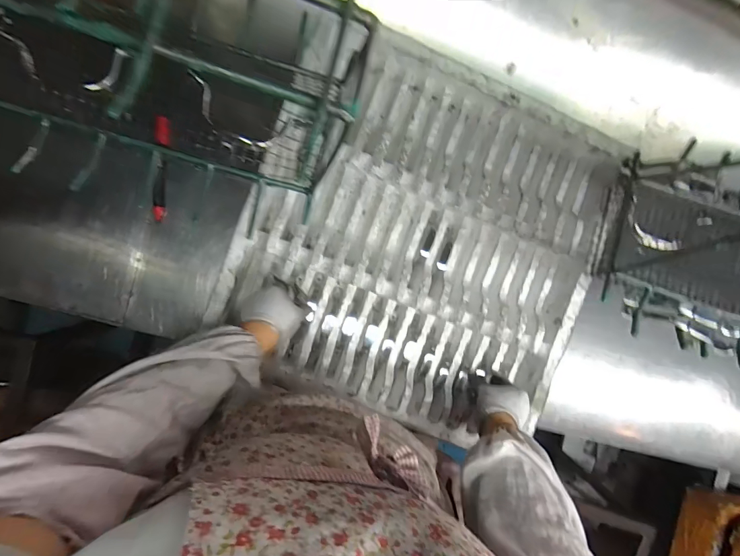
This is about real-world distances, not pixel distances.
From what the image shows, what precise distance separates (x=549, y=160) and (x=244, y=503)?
2.162 ft

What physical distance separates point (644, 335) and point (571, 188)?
0.305 meters

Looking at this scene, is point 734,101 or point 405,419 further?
point 734,101

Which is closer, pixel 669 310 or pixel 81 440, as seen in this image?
pixel 81 440

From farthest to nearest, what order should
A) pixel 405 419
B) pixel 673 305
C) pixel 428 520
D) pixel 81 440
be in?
pixel 405 419
pixel 673 305
pixel 81 440
pixel 428 520

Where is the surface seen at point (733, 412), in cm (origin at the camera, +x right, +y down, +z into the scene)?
(69.8, 25.9, 76.0)

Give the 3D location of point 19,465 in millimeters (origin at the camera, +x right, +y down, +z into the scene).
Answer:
(-234, 125, 252)

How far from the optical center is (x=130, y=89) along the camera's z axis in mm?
192

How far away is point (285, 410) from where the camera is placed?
0.418m

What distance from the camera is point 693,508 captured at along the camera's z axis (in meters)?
0.748

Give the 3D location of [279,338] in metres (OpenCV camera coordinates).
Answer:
(-0.108, 0.072, 0.462)

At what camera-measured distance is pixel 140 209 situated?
606mm

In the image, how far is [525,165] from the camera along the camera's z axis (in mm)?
645

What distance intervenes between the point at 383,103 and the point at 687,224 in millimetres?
439

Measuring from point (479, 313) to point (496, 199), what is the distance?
0.180 meters

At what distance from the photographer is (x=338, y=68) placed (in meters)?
0.584

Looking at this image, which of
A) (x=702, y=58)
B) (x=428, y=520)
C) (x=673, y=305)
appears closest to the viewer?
(x=428, y=520)

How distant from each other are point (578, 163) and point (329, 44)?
1.429 ft

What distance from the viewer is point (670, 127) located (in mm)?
746

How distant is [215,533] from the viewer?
0.589ft

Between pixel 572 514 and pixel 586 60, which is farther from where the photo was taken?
pixel 586 60

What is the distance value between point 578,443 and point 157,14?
4.468ft

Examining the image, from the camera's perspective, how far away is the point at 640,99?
71.8 centimetres
